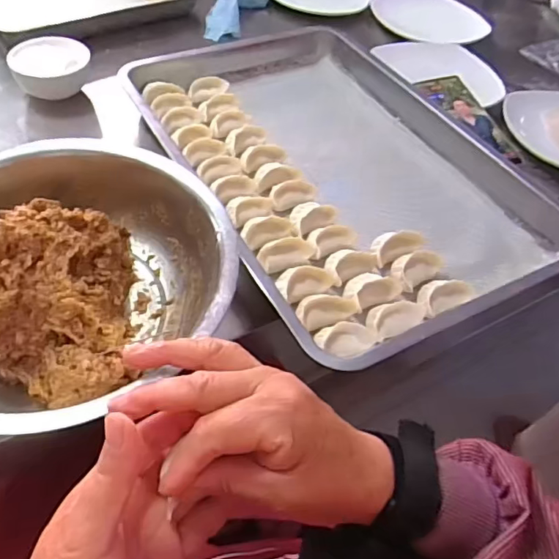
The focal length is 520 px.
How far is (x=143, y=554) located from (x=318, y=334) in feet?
0.794

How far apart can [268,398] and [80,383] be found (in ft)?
0.601

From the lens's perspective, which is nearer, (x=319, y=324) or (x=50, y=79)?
(x=319, y=324)

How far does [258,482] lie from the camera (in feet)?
0.835

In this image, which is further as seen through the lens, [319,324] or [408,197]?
[408,197]

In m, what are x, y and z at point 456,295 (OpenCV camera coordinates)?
(0.157, 0.013, 0.482)

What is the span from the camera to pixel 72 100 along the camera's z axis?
2.154ft

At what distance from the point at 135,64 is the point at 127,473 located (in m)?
0.539

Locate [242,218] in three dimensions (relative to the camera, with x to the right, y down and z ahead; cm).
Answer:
(-3.9, -6.2, 52.8)

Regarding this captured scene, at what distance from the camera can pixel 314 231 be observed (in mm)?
525

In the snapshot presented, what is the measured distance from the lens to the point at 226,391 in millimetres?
261

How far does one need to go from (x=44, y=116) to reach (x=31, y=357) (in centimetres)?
36.2

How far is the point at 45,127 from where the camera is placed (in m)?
0.609

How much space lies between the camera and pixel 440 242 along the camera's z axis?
55.8 centimetres

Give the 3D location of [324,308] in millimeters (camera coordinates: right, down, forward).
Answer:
(38, 25, 466)

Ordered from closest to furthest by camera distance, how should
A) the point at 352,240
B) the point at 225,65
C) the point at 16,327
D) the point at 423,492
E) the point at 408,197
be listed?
the point at 423,492 < the point at 16,327 < the point at 352,240 < the point at 408,197 < the point at 225,65

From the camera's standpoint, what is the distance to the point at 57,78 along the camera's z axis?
24.02 inches

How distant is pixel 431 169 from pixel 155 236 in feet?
1.019

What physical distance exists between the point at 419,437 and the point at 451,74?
532mm

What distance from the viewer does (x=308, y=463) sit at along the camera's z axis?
0.252 meters

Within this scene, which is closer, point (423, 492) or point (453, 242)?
point (423, 492)

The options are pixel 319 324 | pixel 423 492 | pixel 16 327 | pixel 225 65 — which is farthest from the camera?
pixel 225 65

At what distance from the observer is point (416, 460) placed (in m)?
0.284
